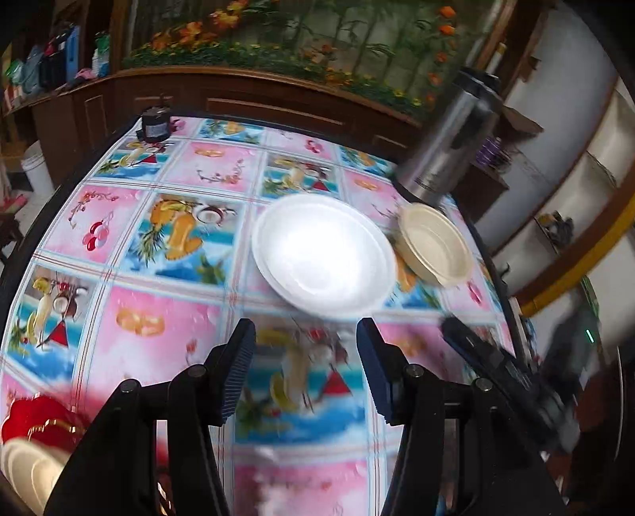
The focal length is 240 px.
**Question:** What is the depth value of the table at <131, 318>? I need it in m.
**Answer:** About 0.185 m

**Question:** Can you estimate how far the cream bowl at <435, 244> is from the white bowl at <324, 254>? I need it in m.
**Answer:** About 0.219 m

**Question:** What is the distance between the camera and the tall steel thermos jug at <449, 151>? I need it in m.
**Answer:** About 0.354 m

**Question:** Is the small dark jar at <155, 123> in excess of 0.6 m from the lens? Yes or no?
**Answer:** No

